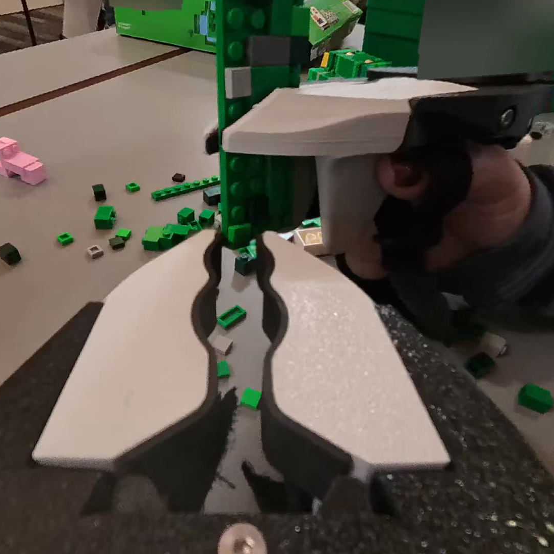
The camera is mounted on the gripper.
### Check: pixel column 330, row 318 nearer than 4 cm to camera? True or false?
false

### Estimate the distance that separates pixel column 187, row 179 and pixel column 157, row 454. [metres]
approximately 0.282 m

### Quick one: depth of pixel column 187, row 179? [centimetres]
approximately 32.0 cm

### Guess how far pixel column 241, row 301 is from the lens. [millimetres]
approximately 230 mm

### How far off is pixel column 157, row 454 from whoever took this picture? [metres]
approximately 0.065 m

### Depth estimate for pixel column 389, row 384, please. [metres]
approximately 0.079 m

